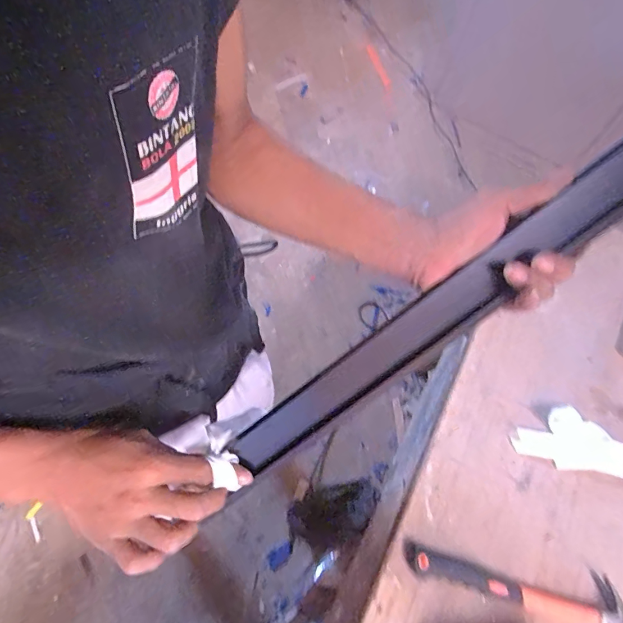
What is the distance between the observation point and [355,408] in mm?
1383

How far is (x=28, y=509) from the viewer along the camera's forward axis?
1.138 m

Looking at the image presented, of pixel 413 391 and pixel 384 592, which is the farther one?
pixel 413 391

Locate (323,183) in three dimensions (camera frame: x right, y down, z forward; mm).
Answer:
(11, -119, 391)

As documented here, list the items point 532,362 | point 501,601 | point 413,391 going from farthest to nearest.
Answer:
point 413,391 → point 532,362 → point 501,601

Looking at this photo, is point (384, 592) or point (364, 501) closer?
point (384, 592)

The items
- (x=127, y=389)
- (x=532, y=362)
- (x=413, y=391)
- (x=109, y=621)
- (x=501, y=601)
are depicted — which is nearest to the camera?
(x=127, y=389)

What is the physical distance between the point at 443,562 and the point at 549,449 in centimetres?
22.5

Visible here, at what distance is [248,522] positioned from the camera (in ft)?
3.980

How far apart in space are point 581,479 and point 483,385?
0.174 metres

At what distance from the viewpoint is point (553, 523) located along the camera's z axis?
54.2 cm

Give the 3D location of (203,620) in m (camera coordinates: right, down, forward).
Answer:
(-0.288, 0.828, 1.089)

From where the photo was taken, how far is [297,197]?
1.309 ft

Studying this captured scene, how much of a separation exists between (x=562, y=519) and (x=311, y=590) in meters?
0.820

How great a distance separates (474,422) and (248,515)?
34.42 inches

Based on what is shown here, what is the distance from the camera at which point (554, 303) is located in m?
0.692

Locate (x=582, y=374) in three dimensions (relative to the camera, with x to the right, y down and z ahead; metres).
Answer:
(0.429, 0.100, 0.647)

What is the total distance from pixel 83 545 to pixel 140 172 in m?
1.249

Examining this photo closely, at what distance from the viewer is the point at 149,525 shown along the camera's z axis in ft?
1.075

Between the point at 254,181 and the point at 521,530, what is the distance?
21.44 inches

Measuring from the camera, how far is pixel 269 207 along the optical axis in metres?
0.410

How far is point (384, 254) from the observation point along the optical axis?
37.0 centimetres

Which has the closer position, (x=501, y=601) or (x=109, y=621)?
(x=501, y=601)
